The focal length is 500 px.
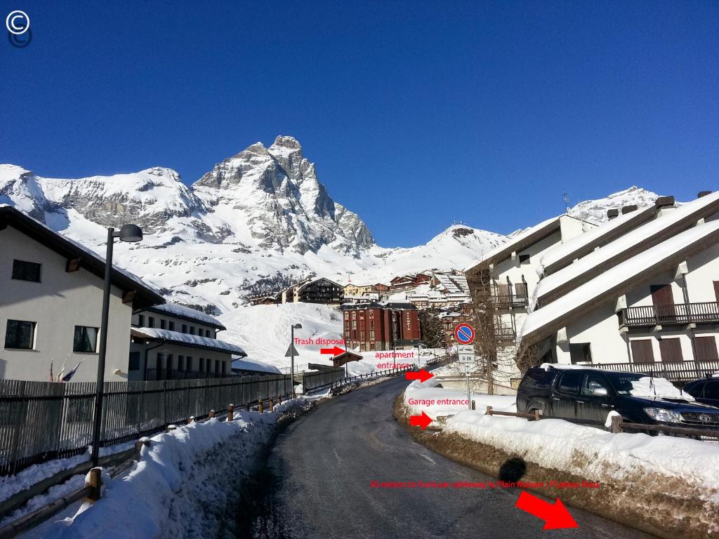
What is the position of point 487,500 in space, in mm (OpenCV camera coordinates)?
(2400, 4334, 9312)

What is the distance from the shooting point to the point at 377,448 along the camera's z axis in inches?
640

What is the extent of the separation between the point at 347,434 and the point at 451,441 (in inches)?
240

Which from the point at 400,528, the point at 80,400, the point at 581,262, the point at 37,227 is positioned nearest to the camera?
the point at 400,528

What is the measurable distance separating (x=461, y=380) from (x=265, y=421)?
1709 centimetres

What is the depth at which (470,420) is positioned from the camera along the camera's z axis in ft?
49.0

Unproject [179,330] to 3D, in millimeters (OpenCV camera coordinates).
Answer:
(-18011, 6144, 49719)

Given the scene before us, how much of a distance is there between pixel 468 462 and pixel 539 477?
304 cm

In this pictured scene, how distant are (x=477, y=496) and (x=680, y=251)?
24.1m

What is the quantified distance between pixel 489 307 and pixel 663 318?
11574 millimetres

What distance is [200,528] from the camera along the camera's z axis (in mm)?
7637

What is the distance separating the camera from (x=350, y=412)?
28875mm

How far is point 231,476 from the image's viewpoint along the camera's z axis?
11.6 metres

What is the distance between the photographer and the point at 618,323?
2817cm

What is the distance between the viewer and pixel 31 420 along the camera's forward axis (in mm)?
11195

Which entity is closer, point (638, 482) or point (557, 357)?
point (638, 482)

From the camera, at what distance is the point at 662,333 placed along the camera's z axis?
2806 cm

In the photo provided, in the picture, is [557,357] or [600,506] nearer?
[600,506]

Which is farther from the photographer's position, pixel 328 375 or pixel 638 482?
pixel 328 375

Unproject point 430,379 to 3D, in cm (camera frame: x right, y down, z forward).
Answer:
(567, 874, 3956)

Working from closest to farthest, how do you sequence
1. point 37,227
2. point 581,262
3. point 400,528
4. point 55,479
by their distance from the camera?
point 400,528 < point 55,479 < point 37,227 < point 581,262

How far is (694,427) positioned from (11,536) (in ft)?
36.6

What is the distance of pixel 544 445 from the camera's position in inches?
414
